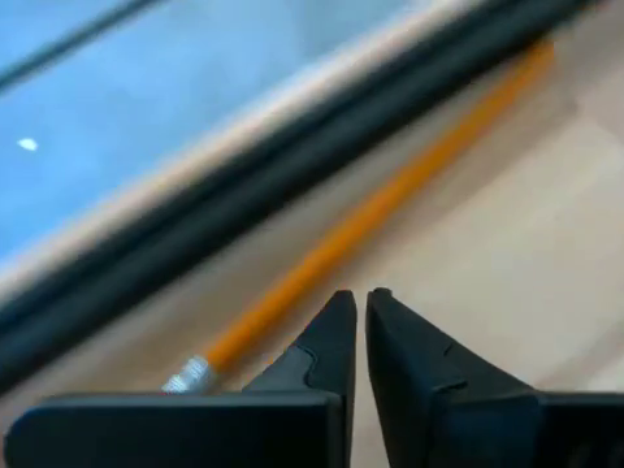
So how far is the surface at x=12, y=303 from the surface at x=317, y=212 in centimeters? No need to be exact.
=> 9 cm.
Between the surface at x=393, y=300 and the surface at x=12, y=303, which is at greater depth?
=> The surface at x=12, y=303.
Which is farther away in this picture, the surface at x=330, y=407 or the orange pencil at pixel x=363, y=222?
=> The orange pencil at pixel x=363, y=222.
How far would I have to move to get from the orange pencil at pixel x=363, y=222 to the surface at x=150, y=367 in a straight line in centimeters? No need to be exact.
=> 8 cm.
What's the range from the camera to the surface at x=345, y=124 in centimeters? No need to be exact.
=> 13 cm.
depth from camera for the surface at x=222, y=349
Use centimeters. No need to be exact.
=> 13 cm.
